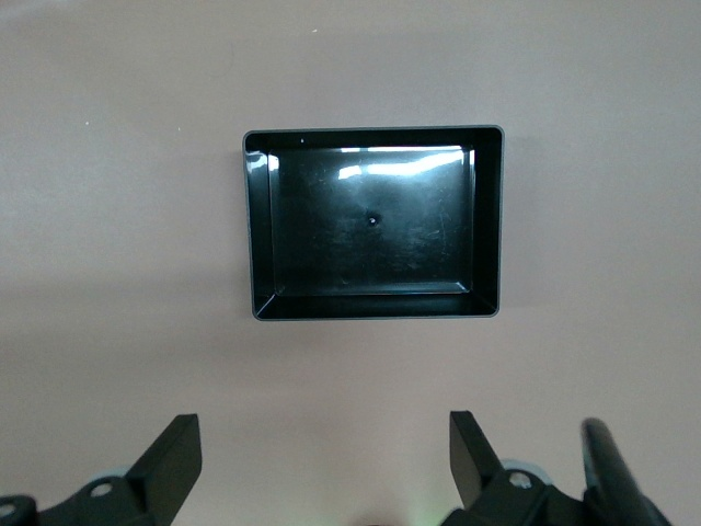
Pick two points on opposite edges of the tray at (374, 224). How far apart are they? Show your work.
Actual size: about 33.2 cm
Edge pixels: (249, 225), (499, 220)
Size in pixels = sqrt((499 - 249)^2 + (225 - 220)^2) = 250 px
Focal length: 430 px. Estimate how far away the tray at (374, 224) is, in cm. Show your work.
Distance from the camera = focal length * actual size / size in pixels = 430 * 33.2 / 250 = 57.1 cm
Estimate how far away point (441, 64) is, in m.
0.596
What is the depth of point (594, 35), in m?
0.583
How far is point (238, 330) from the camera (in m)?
0.665
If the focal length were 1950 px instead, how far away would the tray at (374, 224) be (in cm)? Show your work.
Distance from the camera = focal length * actual size / size in pixels = 1950 * 33.2 / 250 = 259.0 cm
